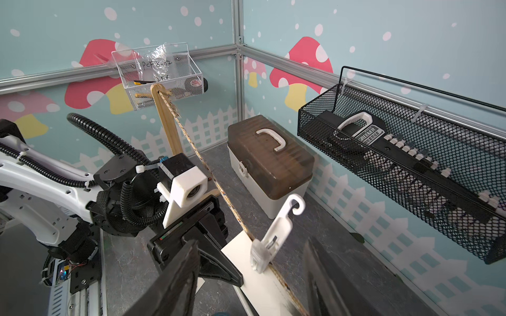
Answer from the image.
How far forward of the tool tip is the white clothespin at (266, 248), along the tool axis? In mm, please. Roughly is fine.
Approx. 49 millimetres.
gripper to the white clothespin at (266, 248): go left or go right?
Right, judging by the image.
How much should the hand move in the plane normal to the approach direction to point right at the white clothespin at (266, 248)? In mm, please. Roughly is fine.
It's 15 millimetres to the right and 62 millimetres down.
